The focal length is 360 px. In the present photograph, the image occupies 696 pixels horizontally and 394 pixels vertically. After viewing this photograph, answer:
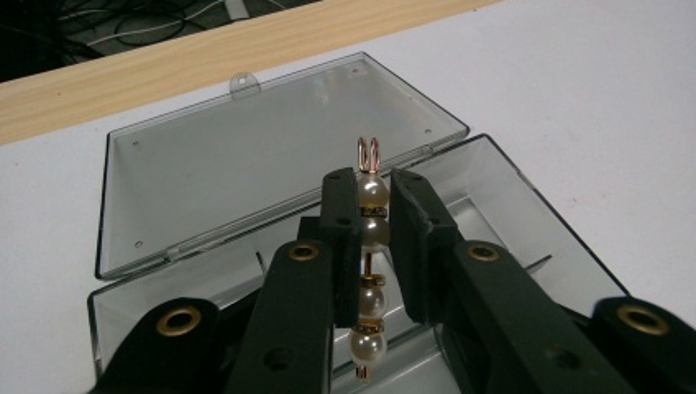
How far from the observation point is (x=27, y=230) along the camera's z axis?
198mm

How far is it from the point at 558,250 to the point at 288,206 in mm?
119

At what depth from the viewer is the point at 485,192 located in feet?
0.615

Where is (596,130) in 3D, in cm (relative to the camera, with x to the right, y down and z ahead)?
(16.0, -4.3, 22.8)

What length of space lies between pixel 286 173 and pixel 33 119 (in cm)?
22.2

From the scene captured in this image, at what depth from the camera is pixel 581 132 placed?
0.228m

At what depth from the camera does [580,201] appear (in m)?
0.201

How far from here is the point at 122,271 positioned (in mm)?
143

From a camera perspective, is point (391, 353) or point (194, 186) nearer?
point (391, 353)

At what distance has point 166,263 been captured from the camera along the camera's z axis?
143mm

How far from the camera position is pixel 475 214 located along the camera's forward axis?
0.648ft

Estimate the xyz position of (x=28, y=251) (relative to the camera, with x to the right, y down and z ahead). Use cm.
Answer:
(-17.2, 3.0, 19.1)

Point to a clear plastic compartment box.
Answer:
(501, 192)

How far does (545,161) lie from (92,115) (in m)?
0.323

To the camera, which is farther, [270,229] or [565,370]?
[270,229]

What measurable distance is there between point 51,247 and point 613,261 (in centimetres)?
29.8

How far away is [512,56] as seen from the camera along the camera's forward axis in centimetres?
26.7

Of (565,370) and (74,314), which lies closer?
(565,370)
